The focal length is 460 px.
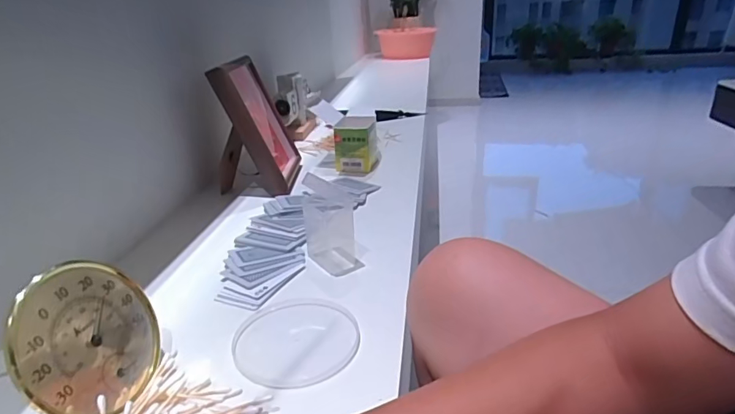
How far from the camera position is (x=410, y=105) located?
2.509 m

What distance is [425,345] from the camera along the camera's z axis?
399mm

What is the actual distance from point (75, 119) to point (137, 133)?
139 millimetres

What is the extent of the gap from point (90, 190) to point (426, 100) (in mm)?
1835

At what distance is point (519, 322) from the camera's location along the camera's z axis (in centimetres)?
36.0

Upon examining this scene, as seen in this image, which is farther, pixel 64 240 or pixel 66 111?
pixel 64 240

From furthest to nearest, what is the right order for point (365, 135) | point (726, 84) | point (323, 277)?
1. point (726, 84)
2. point (365, 135)
3. point (323, 277)

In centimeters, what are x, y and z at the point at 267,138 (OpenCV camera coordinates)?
(-18.5, -12.8, 86.1)

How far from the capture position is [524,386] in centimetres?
26.6

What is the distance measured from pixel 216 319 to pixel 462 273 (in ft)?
0.838

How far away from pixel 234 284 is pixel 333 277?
110 mm

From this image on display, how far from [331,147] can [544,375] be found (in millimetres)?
785

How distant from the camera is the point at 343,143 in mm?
835

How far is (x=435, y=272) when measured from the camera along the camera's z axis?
0.403 m

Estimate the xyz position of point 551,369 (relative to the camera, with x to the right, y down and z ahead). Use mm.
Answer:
(107, 94, 268)

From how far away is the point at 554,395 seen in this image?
0.857 feet

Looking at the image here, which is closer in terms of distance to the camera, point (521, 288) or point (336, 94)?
point (521, 288)

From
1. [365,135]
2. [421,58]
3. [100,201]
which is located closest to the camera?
[365,135]

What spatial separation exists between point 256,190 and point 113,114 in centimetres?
58.4

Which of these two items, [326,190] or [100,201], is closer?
[326,190]

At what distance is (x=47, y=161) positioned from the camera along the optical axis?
1.193 meters

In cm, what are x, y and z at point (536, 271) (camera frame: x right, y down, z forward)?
(14.1, 5.4, 38.6)

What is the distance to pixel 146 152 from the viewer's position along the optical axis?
1193mm
